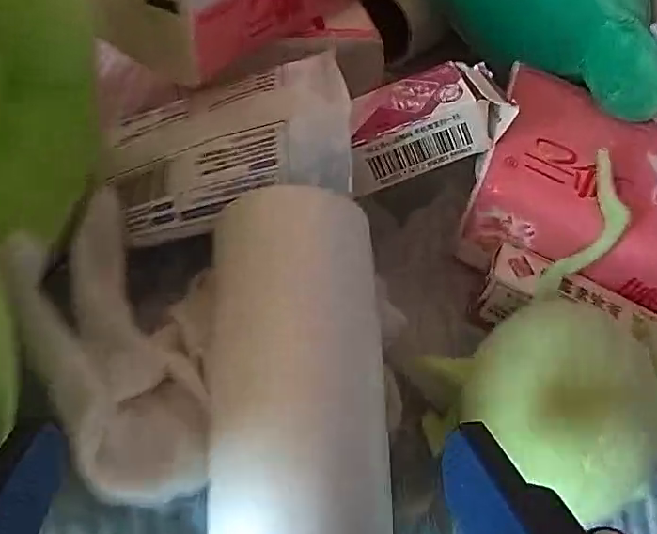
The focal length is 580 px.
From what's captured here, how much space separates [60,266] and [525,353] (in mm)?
130

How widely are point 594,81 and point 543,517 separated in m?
0.172

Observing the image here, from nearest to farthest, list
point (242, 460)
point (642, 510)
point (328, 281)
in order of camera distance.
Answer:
point (242, 460) < point (328, 281) < point (642, 510)

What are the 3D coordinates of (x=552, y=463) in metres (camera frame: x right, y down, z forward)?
(0.058, 0.048, 0.133)

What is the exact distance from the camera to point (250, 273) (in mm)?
140

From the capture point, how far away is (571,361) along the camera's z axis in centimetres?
14.0

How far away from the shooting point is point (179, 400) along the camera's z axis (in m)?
0.140

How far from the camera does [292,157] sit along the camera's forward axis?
0.170 metres

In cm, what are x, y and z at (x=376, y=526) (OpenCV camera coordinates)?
(1.2, 5.9, 12.3)

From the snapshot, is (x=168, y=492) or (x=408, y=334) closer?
(x=168, y=492)

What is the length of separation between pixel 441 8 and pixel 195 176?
0.141 m

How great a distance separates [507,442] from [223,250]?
0.291ft

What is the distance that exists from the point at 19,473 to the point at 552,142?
0.184m

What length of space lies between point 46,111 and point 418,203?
13.6 centimetres

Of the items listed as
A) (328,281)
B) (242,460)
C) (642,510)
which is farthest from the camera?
(642,510)

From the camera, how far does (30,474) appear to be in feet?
0.281

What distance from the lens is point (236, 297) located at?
13.9cm

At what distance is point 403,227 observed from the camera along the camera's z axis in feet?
0.689

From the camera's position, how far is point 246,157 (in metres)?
0.171

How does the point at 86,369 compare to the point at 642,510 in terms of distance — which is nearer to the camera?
the point at 86,369

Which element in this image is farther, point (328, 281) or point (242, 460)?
point (328, 281)

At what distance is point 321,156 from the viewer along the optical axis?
17.2 cm

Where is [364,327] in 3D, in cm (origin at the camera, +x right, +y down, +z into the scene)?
(0.9, 1.5, 14.4)
